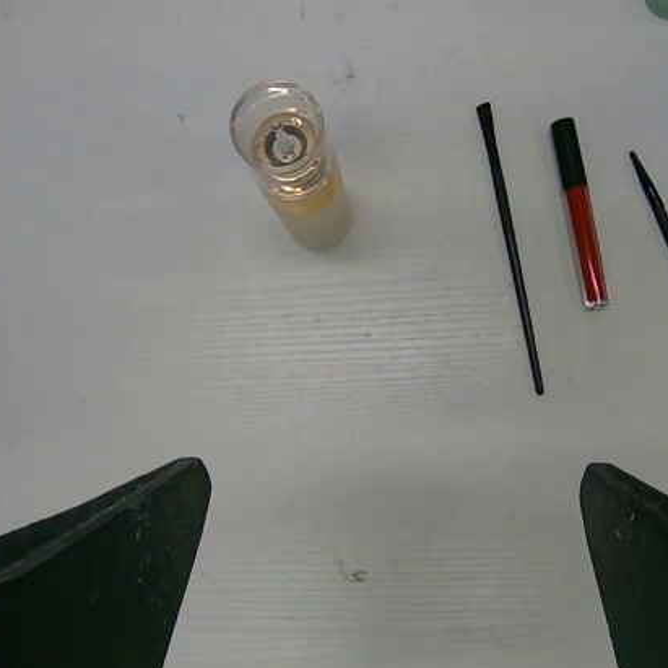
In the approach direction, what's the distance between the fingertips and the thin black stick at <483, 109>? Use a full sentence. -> Looking down the gripper's axis, the fingertips are behind the thin black stick at <483, 109> by 26.3 cm.
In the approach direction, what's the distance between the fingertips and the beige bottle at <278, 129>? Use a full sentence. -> Looking down the gripper's axis, the fingertips are behind the beige bottle at <278, 129> by 14.6 cm.
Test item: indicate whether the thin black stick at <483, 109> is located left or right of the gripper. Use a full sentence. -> To center on the thin black stick at <483, 109>, the arm must translate right.
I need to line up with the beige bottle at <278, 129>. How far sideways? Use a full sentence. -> The lateral offset of the beige bottle at <278, 129> from the gripper fingertips is 4.7 cm to the left.
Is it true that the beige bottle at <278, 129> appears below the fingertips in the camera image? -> No.
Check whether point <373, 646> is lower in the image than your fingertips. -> Yes.
